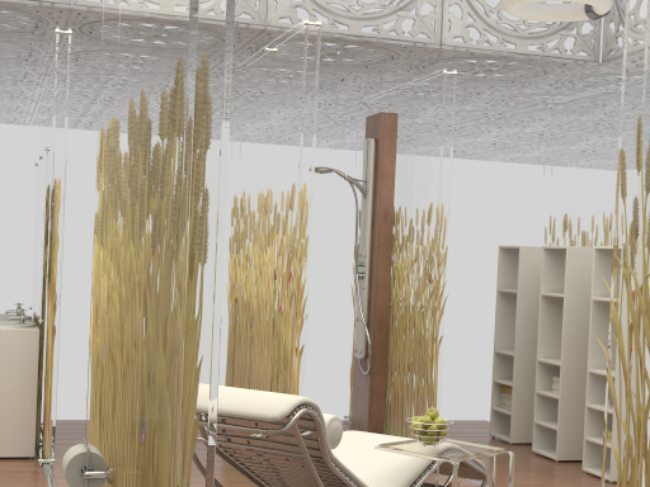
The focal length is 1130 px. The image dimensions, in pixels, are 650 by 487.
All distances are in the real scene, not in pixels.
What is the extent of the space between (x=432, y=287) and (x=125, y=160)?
461 cm

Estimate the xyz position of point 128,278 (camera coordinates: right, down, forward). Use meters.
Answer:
(-0.50, 0.09, 2.90)

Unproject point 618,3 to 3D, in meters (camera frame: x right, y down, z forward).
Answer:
(2.06, -1.68, 7.94)

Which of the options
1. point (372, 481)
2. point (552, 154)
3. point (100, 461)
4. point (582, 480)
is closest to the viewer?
point (100, 461)

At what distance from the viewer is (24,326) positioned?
22.9 feet

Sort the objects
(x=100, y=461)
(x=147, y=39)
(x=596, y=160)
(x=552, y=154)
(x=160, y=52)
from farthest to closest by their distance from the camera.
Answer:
(x=552, y=154), (x=596, y=160), (x=100, y=461), (x=147, y=39), (x=160, y=52)

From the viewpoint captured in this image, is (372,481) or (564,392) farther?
(564,392)

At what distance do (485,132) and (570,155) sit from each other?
13.8 feet

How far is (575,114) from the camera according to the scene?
27.2 ft

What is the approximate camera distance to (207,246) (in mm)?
2236

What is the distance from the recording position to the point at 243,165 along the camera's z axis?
294 inches

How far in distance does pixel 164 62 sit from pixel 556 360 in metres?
5.82

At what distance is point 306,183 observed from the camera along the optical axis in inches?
245

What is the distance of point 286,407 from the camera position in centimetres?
399

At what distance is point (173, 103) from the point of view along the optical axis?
2.32 metres

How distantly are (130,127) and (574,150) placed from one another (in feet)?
19.0

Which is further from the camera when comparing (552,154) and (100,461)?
(552,154)

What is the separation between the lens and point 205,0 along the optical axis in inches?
95.2

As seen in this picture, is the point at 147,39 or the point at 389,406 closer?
the point at 147,39

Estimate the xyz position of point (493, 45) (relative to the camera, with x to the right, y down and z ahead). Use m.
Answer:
(1.17, -1.38, 7.89)

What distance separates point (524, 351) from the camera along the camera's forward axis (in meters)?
8.28

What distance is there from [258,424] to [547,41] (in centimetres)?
463

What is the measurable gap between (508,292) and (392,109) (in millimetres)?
1654
